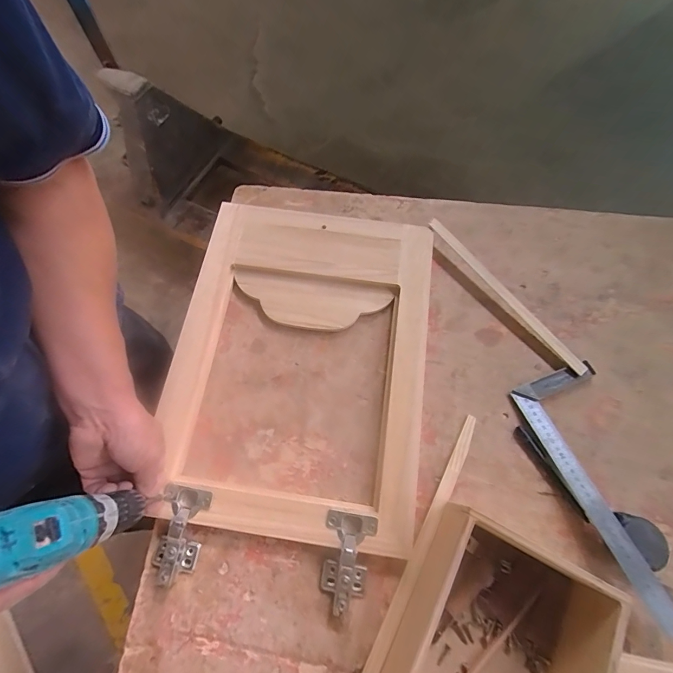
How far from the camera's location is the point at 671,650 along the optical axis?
1.305 ft

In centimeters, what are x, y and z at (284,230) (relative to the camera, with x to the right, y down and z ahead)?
(-8.7, -17.6, 58.5)

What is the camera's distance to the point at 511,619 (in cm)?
40.2

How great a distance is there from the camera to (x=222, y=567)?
43.7 cm

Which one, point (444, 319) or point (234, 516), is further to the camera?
point (444, 319)

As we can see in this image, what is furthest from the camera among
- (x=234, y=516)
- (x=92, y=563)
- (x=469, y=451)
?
(x=92, y=563)

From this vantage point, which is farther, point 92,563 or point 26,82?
point 92,563

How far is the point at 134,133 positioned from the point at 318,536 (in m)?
1.453

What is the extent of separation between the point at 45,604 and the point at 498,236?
167.0 centimetres

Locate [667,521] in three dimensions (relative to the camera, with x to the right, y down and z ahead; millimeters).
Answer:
(422, 235, 449)

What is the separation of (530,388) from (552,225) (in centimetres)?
30.7

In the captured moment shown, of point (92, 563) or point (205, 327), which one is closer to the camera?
point (205, 327)

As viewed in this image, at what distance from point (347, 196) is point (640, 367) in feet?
1.748

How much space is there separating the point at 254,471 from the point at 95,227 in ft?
1.105

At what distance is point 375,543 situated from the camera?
423 mm

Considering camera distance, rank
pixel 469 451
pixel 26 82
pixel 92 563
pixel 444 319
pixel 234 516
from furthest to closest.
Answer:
pixel 92 563 → pixel 444 319 → pixel 469 451 → pixel 234 516 → pixel 26 82

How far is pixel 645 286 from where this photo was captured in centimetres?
56.0

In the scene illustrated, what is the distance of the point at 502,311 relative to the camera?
1.809ft

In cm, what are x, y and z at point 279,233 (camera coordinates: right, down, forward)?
(-9.4, -17.0, 58.4)

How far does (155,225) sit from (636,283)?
60.69 inches

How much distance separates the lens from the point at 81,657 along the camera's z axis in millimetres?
1085

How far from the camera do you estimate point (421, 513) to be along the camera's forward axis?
1.486 feet

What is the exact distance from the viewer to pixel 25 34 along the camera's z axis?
0.218 meters
